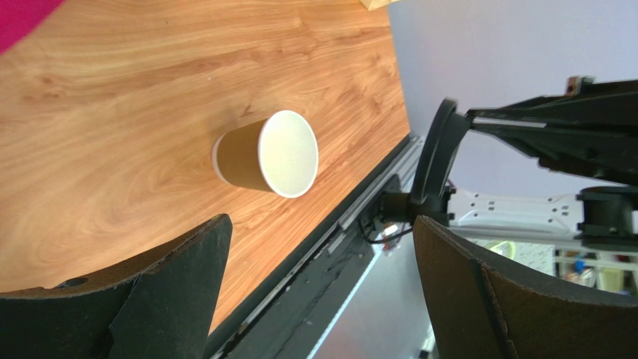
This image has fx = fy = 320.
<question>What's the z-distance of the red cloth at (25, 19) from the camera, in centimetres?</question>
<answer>About 22.2 centimetres from the camera.</answer>
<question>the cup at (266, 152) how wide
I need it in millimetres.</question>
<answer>77 millimetres, roughly.</answer>
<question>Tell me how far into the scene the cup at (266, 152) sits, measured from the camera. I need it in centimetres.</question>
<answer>The depth is 30.7 centimetres.</answer>
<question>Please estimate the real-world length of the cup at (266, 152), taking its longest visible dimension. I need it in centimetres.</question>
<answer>I'd guess 11.3 centimetres.</answer>
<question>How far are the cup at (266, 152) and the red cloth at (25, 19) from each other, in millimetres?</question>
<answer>Around 194 millimetres, point to point.</answer>
